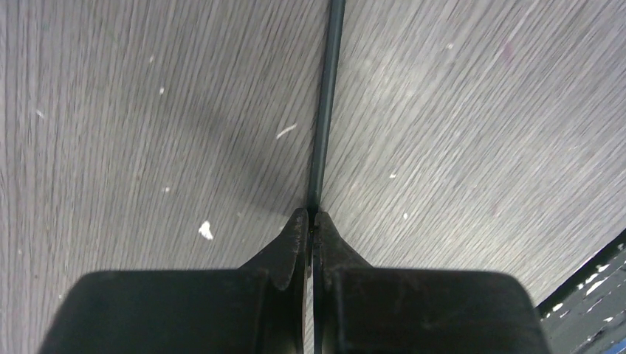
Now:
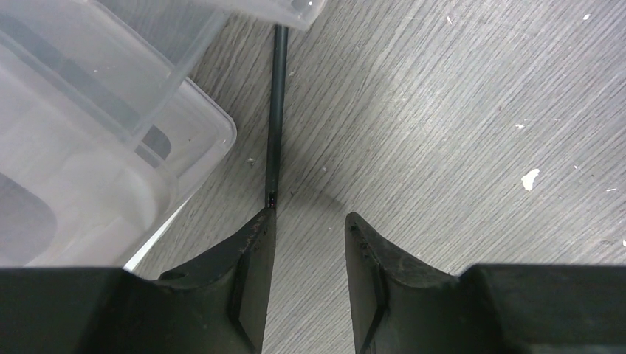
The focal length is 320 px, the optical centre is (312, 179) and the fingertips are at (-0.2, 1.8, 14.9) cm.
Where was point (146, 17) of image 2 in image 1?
out of view
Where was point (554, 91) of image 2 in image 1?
[176, 155]
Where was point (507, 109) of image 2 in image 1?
[145, 178]
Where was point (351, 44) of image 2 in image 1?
out of view
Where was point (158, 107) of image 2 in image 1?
out of view
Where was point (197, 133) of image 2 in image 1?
out of view
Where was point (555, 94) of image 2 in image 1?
[179, 159]
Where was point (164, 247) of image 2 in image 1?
out of view
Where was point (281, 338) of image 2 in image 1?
out of view
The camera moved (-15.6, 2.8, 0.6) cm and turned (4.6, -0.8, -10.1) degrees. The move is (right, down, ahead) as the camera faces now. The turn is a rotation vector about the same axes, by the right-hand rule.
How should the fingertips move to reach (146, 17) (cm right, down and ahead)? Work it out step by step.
Match in image 1: out of view, so can't triangulate
Depth by eye ≈ 13.1 cm
Right of the camera = (x - centre x) × depth / focal length = (146 - 312) × 13.1 / 320 = -6.8 cm
Down from the camera = (y - centre y) × depth / focal length = (17 - 179) × 13.1 / 320 = -6.6 cm
From the fingertips = (right, down, depth) - fingertips = (-6.8, -6.6, 13.1) - (-0.2, 1.8, 14.9) = (-6.6, -8.4, -1.8) cm
Between the fingers? no
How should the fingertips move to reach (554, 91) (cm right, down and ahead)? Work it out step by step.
Match in image 1: (176, 155)
Lens distortion: small
Corrected for the turn = (176, 155) rotated by (-4.6, 0.8, 10.1) degrees = (186, 158)
Parallax in x = 186 - 554 = -368 px
Pixels from centre = 186 - 312 = -126 px
Depth = (focal length × move right - pixels from centre × move ahead) / parallax = (320 × (-15.6) - (-126) × 0.6) / (-368) = (-4992 - (-75.6)) / (-368) = -4916.4 / (-368) = 13.4 cm
Right of the camera = (x - centre x) × depth / focal length = (554 - 312) × 13.4 / 320 = 10.1 cm
Down from the camera = (y - centre y) × depth / focal length = (91 - 179) × 13.4 / 320 = -3.7 cm
From the fingertips = (right, down, depth) - fingertips = (10.1, -3.7, 13.4) - (-0.2, 1.8, 14.9) = (10.3, -5.5, -1.5) cm
Between the fingers? no
